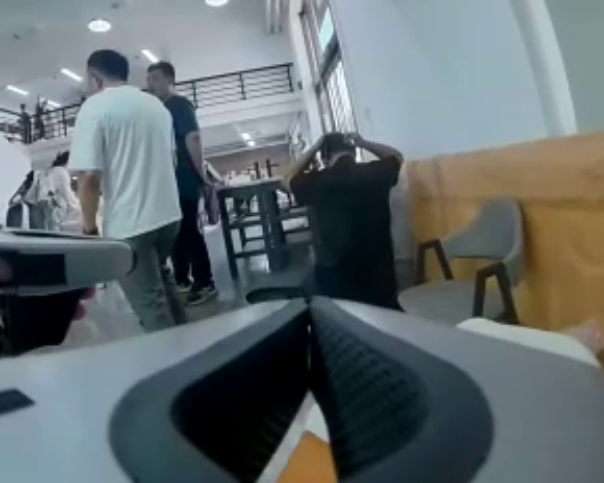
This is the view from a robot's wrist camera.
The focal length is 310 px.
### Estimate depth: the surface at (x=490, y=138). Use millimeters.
1245 millimeters

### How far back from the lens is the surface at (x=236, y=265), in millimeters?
2732 millimeters

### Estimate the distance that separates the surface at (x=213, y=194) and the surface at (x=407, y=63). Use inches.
70.9 inches

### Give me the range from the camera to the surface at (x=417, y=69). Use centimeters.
166.2 centimeters

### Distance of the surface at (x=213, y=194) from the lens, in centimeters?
251.2 centimeters

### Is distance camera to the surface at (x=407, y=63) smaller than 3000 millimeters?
yes

